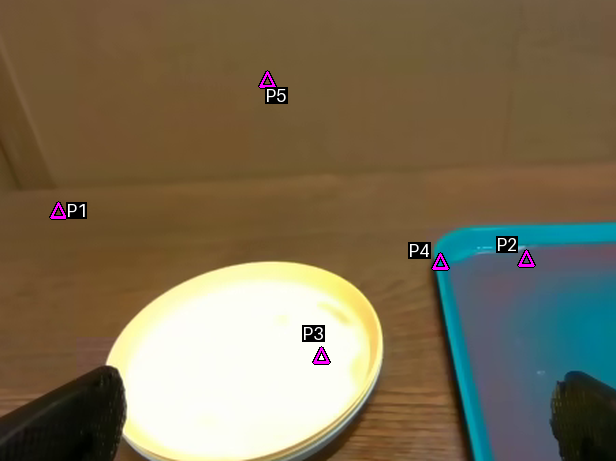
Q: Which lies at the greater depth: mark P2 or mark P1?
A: Mark P1
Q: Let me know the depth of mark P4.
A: 15.3 inches
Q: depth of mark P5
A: 23.2 inches
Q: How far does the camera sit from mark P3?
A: 12.4 inches
